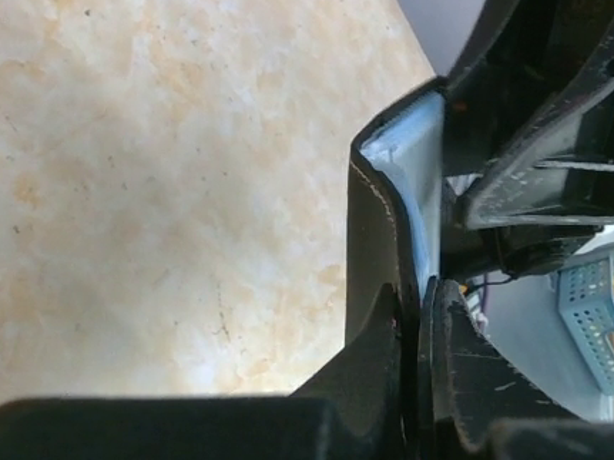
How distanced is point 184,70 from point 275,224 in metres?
0.110

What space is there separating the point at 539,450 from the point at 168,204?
33.1 centimetres

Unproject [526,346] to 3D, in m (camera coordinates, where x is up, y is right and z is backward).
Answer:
(-0.140, 0.261, -0.704)

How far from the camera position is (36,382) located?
27.3 centimetres

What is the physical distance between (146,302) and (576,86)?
0.226m

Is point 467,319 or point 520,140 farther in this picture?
point 520,140

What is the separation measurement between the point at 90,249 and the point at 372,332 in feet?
0.732

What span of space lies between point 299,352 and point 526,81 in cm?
22.4

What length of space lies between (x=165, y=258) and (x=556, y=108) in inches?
8.49

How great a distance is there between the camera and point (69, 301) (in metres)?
0.293

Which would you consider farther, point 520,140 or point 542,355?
point 542,355

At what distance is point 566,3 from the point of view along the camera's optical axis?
245 mm

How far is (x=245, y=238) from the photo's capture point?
39.0 centimetres

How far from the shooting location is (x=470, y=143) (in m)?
0.258

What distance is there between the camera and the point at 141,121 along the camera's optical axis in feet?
1.160

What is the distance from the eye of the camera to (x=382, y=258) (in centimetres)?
14.9

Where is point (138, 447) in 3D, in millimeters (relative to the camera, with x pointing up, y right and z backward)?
(-12, -9, -36)

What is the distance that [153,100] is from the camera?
14.33 inches

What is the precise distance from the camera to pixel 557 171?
0.731ft

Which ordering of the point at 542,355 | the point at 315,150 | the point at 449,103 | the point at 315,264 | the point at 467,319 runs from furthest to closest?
the point at 542,355 → the point at 315,150 → the point at 315,264 → the point at 449,103 → the point at 467,319

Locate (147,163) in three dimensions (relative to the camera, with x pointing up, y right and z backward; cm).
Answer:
(3.6, -8.3, -34.9)

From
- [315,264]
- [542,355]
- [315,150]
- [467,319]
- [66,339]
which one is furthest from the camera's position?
[542,355]

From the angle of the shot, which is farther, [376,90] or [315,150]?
[376,90]
